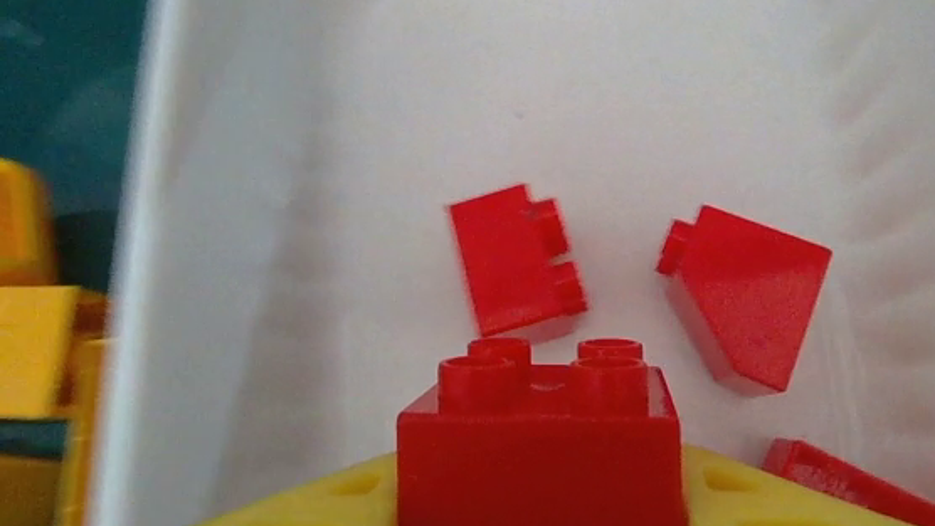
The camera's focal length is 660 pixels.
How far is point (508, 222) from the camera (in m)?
0.148
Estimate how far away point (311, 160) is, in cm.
18.1
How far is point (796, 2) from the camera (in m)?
0.178
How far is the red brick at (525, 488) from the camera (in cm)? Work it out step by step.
True size ≈ 3.1 cm
Endpoints: (397, 488), (681, 488)
Size in the image = 681 - 397 = 284 px
Depth = focal length × true size / size in the image = 660 × 3.1 / 284 = 7.2 cm
